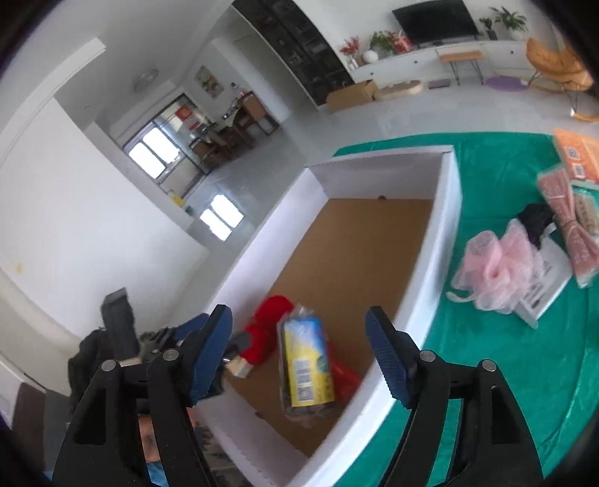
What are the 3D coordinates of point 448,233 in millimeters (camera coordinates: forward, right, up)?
(251, 195, 19)

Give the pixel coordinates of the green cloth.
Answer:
(505, 356)

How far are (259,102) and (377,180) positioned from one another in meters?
3.73

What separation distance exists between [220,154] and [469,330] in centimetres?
448.9

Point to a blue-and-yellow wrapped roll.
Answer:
(307, 367)

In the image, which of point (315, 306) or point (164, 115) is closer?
point (315, 306)

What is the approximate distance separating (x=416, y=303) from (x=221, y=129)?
177.02 inches

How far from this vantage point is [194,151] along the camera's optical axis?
386.2 cm

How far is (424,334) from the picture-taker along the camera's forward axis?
9.49 inches

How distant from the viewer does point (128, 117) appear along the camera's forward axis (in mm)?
3052

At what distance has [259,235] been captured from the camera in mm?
420

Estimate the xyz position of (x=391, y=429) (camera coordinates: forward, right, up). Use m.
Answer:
(0.194, 0.112, -0.212)

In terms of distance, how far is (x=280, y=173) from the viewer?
2186 mm

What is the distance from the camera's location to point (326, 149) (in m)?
1.99

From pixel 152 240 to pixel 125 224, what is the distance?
0.20 meters

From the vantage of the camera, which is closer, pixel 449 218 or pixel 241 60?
pixel 449 218

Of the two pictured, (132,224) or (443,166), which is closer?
(443,166)

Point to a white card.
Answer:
(547,289)

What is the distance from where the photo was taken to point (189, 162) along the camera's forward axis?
152.10 inches

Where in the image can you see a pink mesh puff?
(498, 270)

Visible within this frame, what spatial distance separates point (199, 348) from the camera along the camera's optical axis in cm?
7.2
